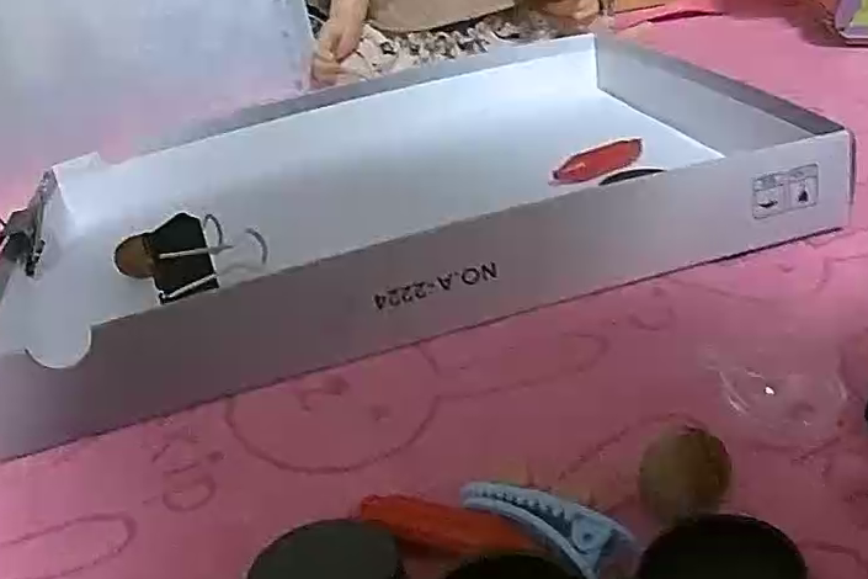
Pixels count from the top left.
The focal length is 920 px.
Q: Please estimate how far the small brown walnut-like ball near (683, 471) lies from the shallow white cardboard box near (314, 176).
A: 28.4 cm
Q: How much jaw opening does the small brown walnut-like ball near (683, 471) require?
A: 2.0 cm
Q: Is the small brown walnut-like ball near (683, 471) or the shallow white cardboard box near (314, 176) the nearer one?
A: The small brown walnut-like ball
